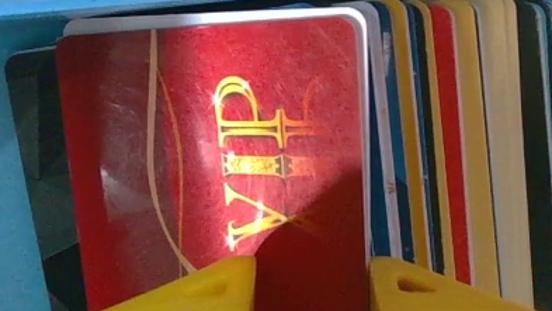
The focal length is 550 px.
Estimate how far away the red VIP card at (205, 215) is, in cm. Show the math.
True size ≈ 5.0 cm
Endpoints: (78, 220), (364, 211)
Size in the image = √((364 − 78)² + (220 − 211)²) = 286 px
Depth = focal length × true size ÷ size in the image = 550 × 5.0 ÷ 286 = 9.6 cm
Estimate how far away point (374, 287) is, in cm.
7.8
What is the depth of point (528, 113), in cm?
10.2
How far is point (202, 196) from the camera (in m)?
0.09
